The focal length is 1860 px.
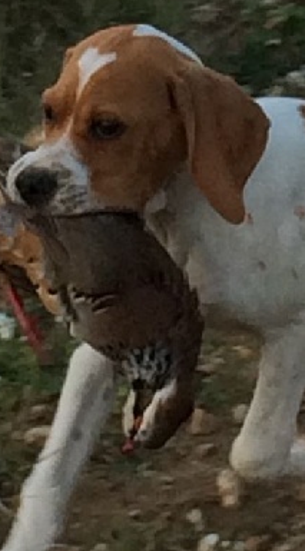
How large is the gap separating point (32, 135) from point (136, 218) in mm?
1245

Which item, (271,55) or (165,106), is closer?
(165,106)

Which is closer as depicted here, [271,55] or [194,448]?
[194,448]

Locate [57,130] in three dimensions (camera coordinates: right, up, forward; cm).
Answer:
(-16, 24, 309)

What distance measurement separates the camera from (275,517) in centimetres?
348

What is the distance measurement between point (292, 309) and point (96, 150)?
51 centimetres

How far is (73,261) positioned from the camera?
120 inches

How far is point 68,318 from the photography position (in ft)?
10.3

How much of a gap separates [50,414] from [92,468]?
0.26m

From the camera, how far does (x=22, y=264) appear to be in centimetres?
364

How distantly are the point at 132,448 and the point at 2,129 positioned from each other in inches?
58.0

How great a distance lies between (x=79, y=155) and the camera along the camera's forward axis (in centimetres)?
304

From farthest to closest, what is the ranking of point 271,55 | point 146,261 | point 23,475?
point 271,55 → point 23,475 → point 146,261

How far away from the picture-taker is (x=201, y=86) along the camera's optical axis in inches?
121

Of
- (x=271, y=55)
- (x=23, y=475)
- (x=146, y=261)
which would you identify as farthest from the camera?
(x=271, y=55)

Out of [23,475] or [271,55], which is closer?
[23,475]

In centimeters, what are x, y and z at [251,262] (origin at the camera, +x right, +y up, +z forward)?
(17, 2, 325)

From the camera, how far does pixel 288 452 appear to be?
3.44 metres

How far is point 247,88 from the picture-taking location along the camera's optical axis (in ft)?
17.0

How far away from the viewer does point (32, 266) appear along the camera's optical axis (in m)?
3.59

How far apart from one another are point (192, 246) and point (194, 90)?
1.01ft

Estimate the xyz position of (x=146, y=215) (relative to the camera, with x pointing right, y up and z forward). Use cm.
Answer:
(-1, 10, 319)

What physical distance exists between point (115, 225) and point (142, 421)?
33 cm
